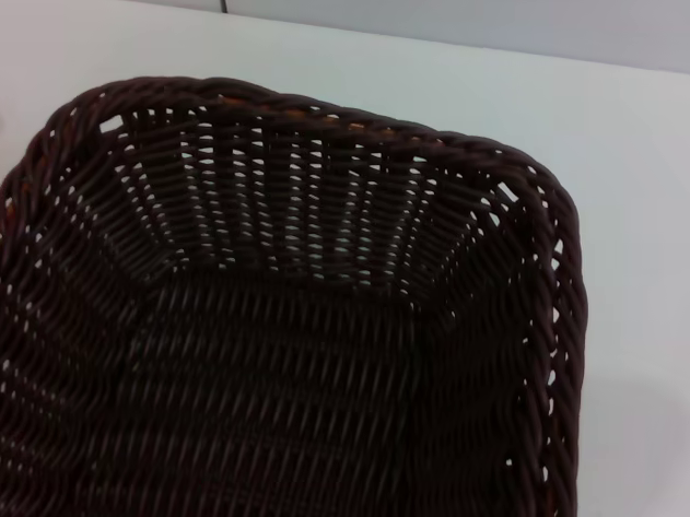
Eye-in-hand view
Find the distance between the spot at pixel (90, 81) and the spot at pixel (377, 365). Answer in inches. No need to be exact. Return JSON.
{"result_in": 10}
Find the distance between the spot at pixel (82, 294) and the spot at pixel (330, 66). Answer in inches. No need to be exact. Return JSON.
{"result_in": 9}
Find the distance between the spot at pixel (447, 285) and the spot at pixel (151, 199). Answer in inches. No need to be exact. Return JSON.
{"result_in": 5}
Does the spot at pixel (287, 32) lie beyond 7.3 inches of the camera? Return JSON.
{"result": true}
How far back from the lens is the spot at pixel (447, 285) in inches? No need to be exact. Return JSON.
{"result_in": 12}
What's the distance from my viewpoint to the spot at pixel (82, 294) in inches? No need to be exact. Return JSON.
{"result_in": 11}
How far does the spot at pixel (377, 365) lie from the point of view of this shot in inches? No need to be exact. Return JSON.
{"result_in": 12}
